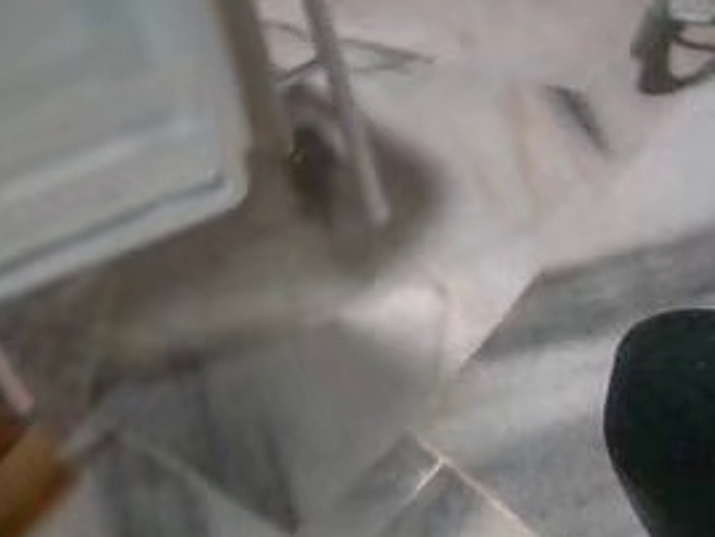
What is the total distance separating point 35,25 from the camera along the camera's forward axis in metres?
0.691

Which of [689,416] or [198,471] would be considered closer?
[689,416]

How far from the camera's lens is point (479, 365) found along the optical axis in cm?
97.6

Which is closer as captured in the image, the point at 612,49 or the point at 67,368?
the point at 67,368

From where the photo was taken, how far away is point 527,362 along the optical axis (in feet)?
3.180

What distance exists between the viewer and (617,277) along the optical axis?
101.7 centimetres

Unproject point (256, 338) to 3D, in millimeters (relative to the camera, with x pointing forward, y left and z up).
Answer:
(1029, 99, -68)

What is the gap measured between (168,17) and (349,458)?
416mm

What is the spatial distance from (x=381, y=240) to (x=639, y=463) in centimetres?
99.5

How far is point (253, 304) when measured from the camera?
1057mm

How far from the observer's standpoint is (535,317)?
1.000m

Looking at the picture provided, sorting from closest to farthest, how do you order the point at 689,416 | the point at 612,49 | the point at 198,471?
the point at 689,416
the point at 198,471
the point at 612,49

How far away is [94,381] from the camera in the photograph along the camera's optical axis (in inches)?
40.16

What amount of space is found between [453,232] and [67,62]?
1.564ft

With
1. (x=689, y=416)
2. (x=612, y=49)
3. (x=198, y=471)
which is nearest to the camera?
(x=689, y=416)

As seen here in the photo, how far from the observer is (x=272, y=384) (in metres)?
0.991

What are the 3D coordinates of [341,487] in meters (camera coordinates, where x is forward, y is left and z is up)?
(0.912, 0.016, -0.186)

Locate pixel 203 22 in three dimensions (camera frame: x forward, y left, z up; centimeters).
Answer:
(68.8, 10.0, 15.7)

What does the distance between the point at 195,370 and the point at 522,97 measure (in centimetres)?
47.5

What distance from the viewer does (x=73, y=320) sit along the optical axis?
3.538ft

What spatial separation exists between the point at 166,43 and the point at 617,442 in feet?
2.172

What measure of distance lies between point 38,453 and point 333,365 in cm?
27.8
